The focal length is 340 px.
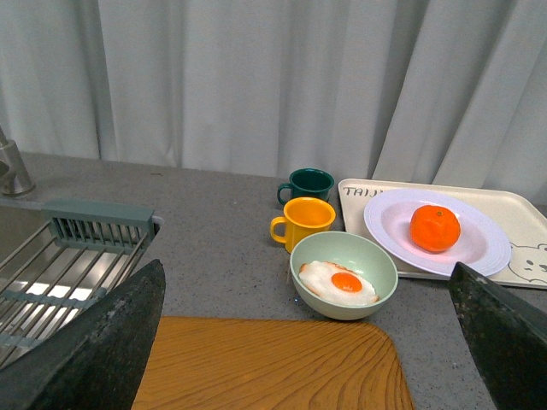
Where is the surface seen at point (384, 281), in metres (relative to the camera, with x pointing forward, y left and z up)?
(0.435, -0.142, -0.091)

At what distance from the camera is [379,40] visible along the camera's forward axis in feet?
1.82

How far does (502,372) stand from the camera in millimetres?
79

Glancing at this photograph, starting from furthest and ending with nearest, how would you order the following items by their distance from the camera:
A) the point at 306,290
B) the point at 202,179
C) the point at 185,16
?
the point at 202,179 > the point at 185,16 > the point at 306,290

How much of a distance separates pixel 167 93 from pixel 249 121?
6.79 inches

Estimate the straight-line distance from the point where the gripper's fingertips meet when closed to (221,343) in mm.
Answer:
309

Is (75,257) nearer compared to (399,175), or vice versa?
(75,257)

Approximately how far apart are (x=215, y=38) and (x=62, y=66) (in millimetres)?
306

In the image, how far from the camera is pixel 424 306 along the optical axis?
0.46m

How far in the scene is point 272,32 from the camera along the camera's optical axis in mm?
571

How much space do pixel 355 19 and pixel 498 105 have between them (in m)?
0.29

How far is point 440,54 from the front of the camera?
0.56m

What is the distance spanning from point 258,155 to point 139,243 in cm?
28.8

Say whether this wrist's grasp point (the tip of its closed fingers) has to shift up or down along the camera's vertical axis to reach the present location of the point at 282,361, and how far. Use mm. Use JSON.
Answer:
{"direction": "down", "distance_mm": 143}

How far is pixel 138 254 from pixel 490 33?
2.256 feet

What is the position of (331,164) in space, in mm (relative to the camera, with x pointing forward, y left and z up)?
(700, -119, 93)

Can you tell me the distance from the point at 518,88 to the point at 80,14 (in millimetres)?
771

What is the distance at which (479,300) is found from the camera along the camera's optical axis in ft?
0.28

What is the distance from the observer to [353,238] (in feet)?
1.55

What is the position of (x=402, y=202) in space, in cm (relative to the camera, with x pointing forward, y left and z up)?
(63.8, -24.2, 1.3)

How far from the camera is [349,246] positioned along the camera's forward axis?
1.565 feet

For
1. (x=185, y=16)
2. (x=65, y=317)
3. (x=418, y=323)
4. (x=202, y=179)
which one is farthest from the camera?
(x=202, y=179)

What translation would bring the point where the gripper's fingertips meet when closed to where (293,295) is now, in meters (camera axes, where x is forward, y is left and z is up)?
(0.350, -0.017, -0.095)

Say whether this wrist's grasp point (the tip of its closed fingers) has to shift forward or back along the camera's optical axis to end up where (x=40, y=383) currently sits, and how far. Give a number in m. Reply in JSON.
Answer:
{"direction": "back", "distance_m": 0.045}

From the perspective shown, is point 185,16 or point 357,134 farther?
point 357,134

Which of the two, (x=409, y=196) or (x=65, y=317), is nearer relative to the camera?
(x=65, y=317)

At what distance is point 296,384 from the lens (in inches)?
13.39
